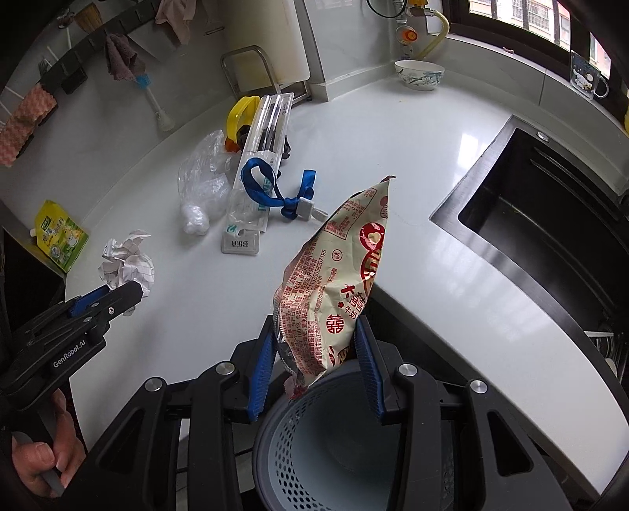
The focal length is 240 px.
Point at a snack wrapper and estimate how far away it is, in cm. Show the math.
Location: (337, 283)
Endpoints: (287, 266), (368, 296)
Apparent size = sqrt((368 - 287)^2 + (296 - 266)^2) = 86 px
Physical size ≈ 4.3 cm
Depth = focal length * physical size / apparent size = 240 * 4.3 / 86 = 12.0 cm
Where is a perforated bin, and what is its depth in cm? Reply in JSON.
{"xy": [334, 451], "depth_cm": 37.3}
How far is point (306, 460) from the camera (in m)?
0.29
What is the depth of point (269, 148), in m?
0.28
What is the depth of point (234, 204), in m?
0.27
